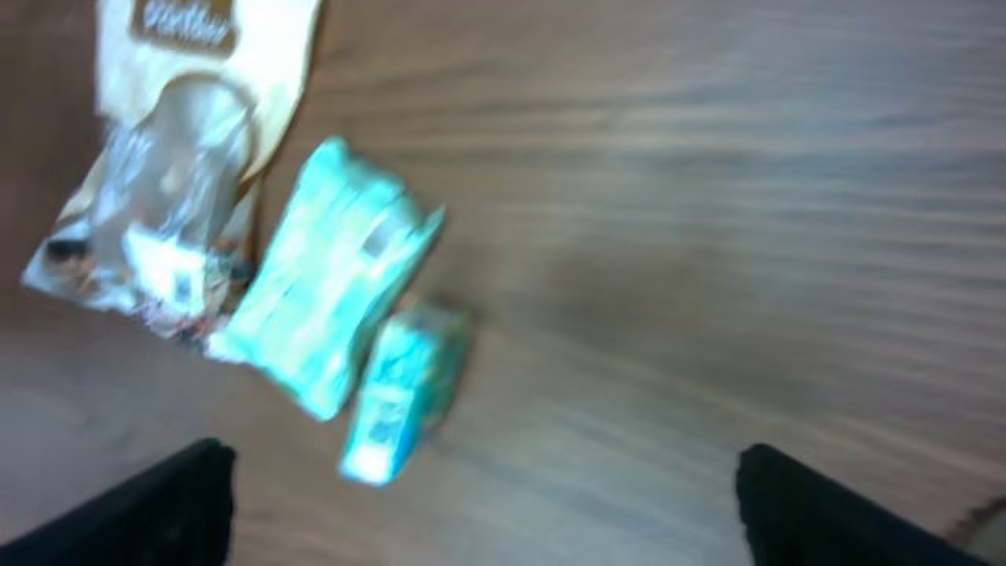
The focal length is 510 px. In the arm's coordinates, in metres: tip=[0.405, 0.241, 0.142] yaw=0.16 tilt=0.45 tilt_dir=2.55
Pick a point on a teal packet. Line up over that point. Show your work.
Teal packet: at (406, 390)
Spot straight below the gripper: (607, 320)
Offset right in the picture ≈ -0.077 m
Offset up in the picture ≈ -0.027 m
Picture right, in the arm's axes = (cos(yaw), sin(yaw)) = (cos(0.16), sin(0.16)) = (0.987, 0.159)
Picture up, in the arm's axes = (-sin(yaw), cos(yaw)) = (-0.159, 0.987)
Move = offset right · picture right + offset up · picture up = -0.077 · (0.987, 0.159) + (-0.027) · (-0.159, 0.987) = (-0.072, -0.039) m
Goal = tip + move = (0.405, 0.241) + (-0.072, -0.039) = (0.333, 0.202) m
Distance to move = √((-0.072)² + (-0.039)²) = 0.082 m
Lined up already (within 0.02 m)? 0.082 ≥ 0.02, so no
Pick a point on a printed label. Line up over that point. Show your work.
Printed label: at (190, 24)
Spot straight below the gripper: (607, 320)
Offset right in the picture ≈ -0.223 m
Offset up in the picture ≈ 0.148 m
Picture right, in the arm's axes = (cos(yaw), sin(yaw)) = (cos(0.16), sin(0.16)) = (0.987, 0.159)
Picture up, in the arm's axes = (-sin(yaw), cos(yaw)) = (-0.159, 0.987)
Move = offset right · picture right + offset up · picture up = -0.223 · (0.987, 0.159) + 0.148 · (-0.159, 0.987) = (-0.244, 0.111) m
Goal = tip + move = (0.405, 0.241) + (-0.244, 0.111) = (0.161, 0.352) m
Distance to move = √((-0.244)² + 0.111²) = 0.268 m
Lined up already (within 0.02 m)? 0.268 ≥ 0.02, so no
